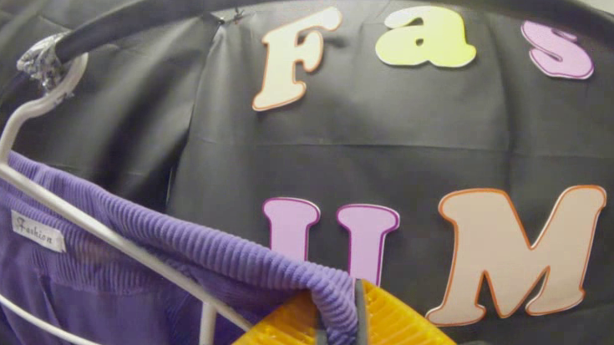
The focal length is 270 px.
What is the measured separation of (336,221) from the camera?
0.497m

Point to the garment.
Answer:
(78, 281)

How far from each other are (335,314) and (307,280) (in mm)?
21

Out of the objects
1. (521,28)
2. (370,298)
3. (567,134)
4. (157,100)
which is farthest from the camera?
(157,100)

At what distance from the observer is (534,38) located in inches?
15.52

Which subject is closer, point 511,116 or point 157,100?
point 511,116

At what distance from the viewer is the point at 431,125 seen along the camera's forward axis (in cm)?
45.4

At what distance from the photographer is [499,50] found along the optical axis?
433 millimetres

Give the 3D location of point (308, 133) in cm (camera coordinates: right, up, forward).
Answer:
(0.3, 9.7, 58.1)

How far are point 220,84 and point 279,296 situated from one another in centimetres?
80.0

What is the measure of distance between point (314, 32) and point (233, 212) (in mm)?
593

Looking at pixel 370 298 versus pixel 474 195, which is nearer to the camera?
pixel 370 298

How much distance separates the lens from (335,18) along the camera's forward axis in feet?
2.165

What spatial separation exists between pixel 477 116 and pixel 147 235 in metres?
0.524

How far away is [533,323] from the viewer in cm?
26.9

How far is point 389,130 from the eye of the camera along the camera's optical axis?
49.1 centimetres

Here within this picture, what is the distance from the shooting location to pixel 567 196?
0.950ft

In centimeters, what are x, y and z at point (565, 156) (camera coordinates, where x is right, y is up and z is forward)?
(46.5, 3.3, 31.5)
